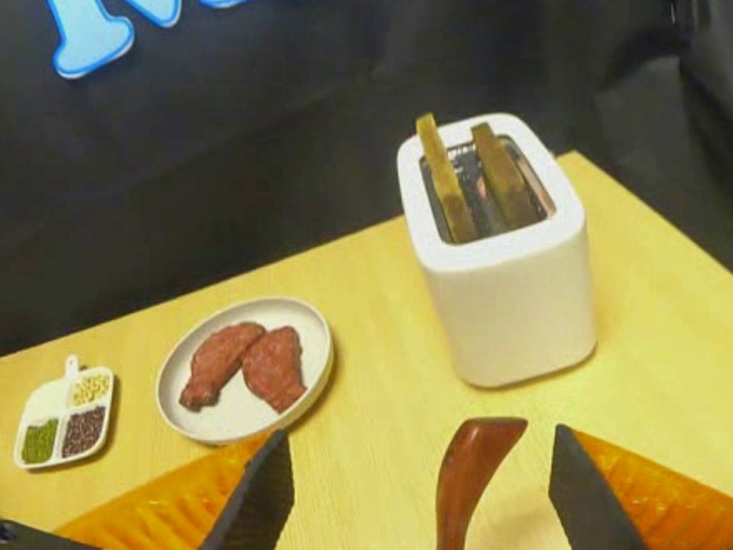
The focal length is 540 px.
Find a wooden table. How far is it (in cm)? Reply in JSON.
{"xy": [685, 370], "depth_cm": 37.2}
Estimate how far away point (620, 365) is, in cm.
39.7
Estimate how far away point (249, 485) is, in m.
0.104
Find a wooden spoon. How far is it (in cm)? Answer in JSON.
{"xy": [453, 515], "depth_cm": 19.7}
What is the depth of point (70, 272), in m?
0.665
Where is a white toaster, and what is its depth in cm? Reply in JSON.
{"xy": [508, 272], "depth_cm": 34.0}
